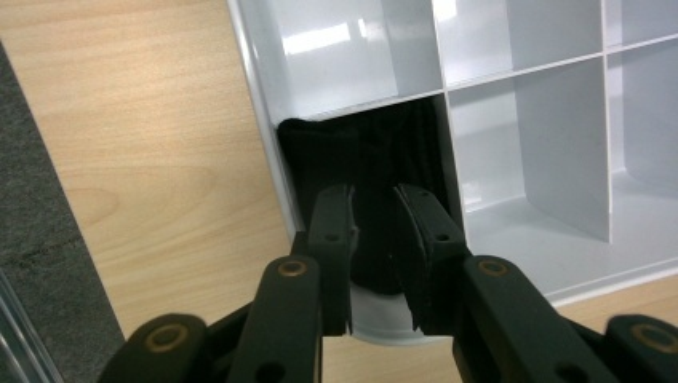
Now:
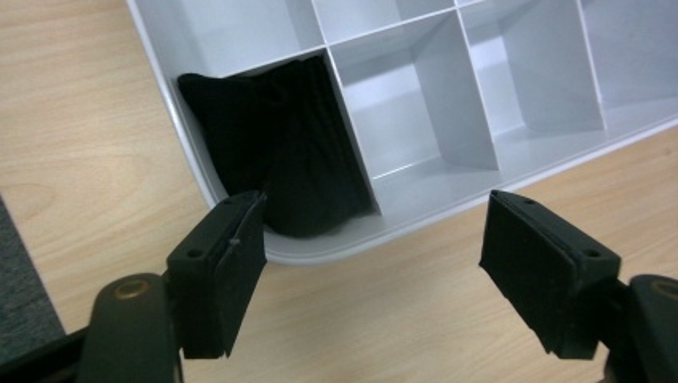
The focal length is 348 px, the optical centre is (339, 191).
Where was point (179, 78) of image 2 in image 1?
[282, 127]
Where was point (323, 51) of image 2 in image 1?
[438, 95]
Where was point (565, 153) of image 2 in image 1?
out of view
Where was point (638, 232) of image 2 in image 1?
out of view
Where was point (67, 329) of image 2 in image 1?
[125, 333]
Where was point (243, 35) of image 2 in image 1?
[332, 46]
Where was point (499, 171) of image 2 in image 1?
[609, 245]
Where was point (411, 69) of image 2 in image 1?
[511, 98]
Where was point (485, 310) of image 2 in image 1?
hidden
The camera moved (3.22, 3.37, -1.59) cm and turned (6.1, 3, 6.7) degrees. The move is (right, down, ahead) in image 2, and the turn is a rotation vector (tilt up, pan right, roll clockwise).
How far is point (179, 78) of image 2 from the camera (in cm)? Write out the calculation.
Same point in image 1: (282, 127)
Lens distortion: small
Without the rotation = (282, 127) rotated by (-6.1, -3, -6.7) degrees = (259, 172)
Parallax in y = 172 − 78 = 94 px
Pixels from centre = 172 − 191 = -19 px
Depth = (focal length × move down − pixels from centre × move ahead) / parallax = (348 × 3.37 − (-19) × (-1.59)) / 94 = (1172.76 − 30.21) / 94 = 1142.55 / 94 = 12.2 cm
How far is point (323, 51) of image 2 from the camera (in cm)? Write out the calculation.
Same point in image 1: (438, 95)
Lens distortion: small
Without the rotation = (438, 95) rotated by (-6.1, -3, -6.7) degrees = (407, 125)
Parallax in x = 407 − 323 = 84 px
Pixels from centre = 407 − 339 = 68 px
Depth = (focal length × move right − pixels from centre × move ahead) / parallax = (348 × 3.22 − 68 × (-1.59)) / 84 = (1120.56 − (-108.12)) / 84 = 1228.68 / 84 = 14.6 cm
